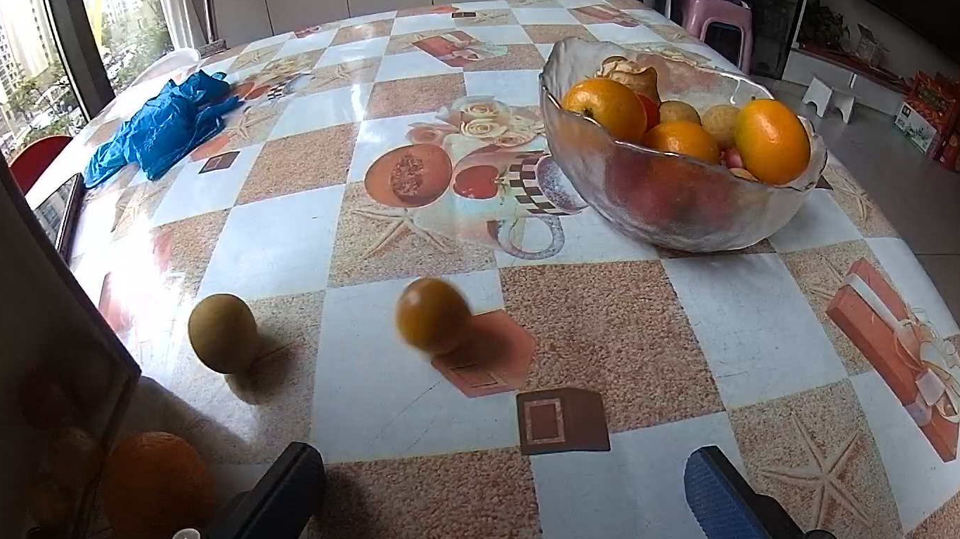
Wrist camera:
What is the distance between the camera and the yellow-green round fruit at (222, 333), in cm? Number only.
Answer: 11.9
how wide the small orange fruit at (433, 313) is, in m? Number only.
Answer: 0.022
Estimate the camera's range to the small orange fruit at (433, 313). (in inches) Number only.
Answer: 4.7
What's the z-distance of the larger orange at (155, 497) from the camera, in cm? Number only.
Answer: 7.5
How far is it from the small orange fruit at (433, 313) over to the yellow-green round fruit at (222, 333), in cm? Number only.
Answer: 7.1
